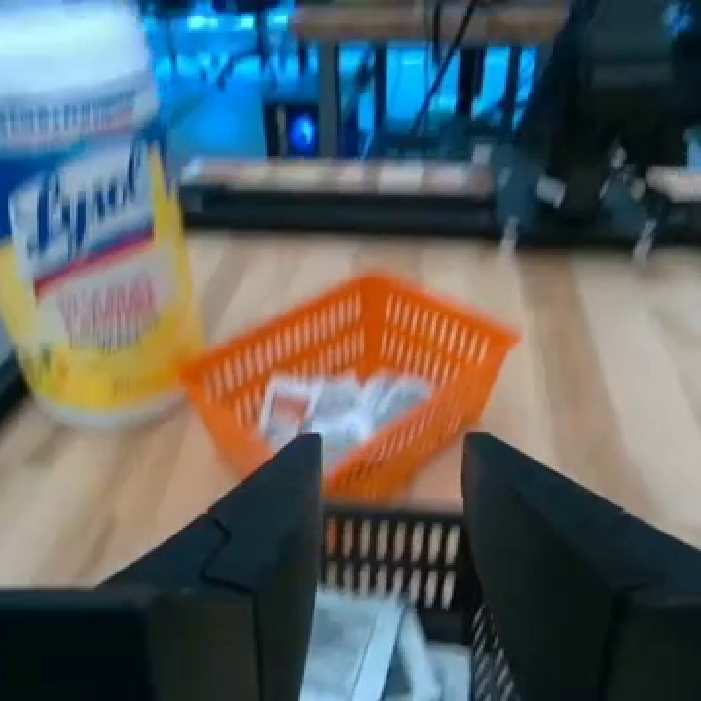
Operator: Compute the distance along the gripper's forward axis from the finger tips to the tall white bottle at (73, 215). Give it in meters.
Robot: About 0.208m.
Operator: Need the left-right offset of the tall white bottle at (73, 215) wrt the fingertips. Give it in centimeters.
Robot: 13.8cm left, approximately.
